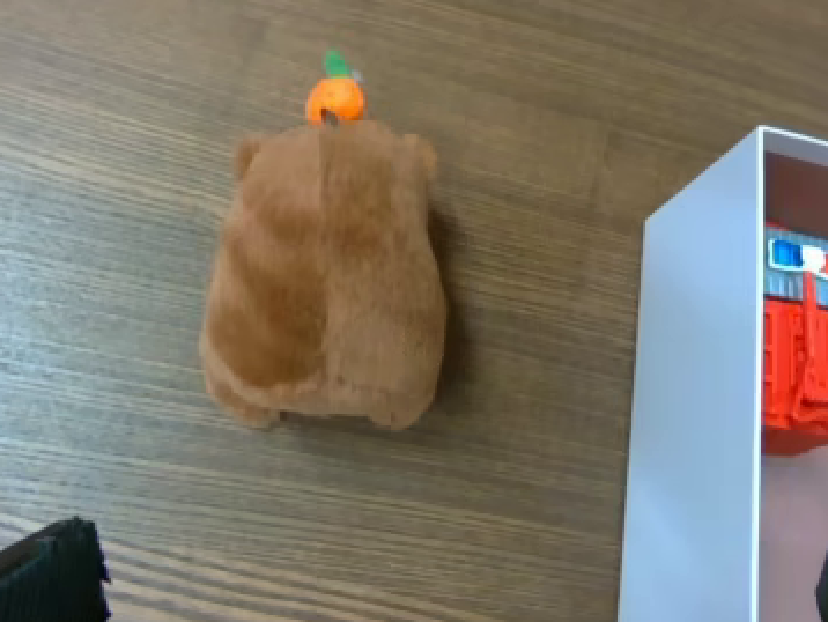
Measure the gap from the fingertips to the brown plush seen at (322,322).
About 131 millimetres

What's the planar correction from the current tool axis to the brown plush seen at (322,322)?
Left by 41 millimetres, down by 31 millimetres

